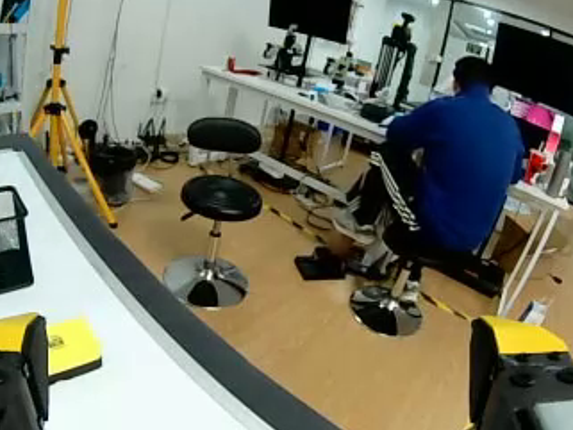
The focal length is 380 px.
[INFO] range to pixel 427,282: 2.04 m
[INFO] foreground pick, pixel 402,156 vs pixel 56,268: pixel 56,268
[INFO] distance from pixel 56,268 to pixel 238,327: 1.14 m
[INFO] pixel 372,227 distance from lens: 1.82 m
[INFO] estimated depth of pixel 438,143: 1.28 m
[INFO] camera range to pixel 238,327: 1.47 m
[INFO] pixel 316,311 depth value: 1.66 m
